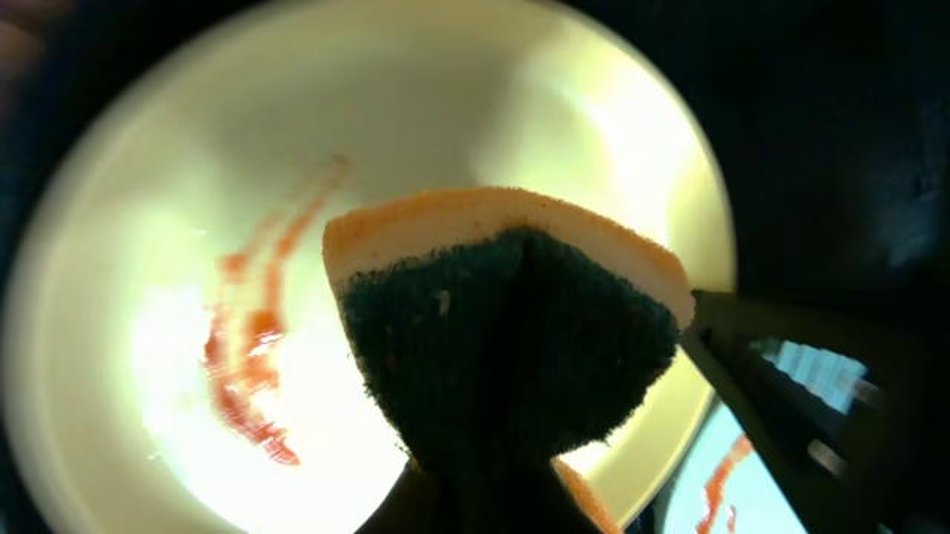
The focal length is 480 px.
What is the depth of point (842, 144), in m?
0.176
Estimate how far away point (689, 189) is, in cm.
15.5
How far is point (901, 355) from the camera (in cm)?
9.7
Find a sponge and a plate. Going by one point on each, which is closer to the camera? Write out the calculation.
Sponge: at (515, 304), depth ≈ 6.6 cm
Plate: at (377, 101), depth ≈ 12.2 cm
Compare the depths: 6.6 < 12.2
Answer: sponge
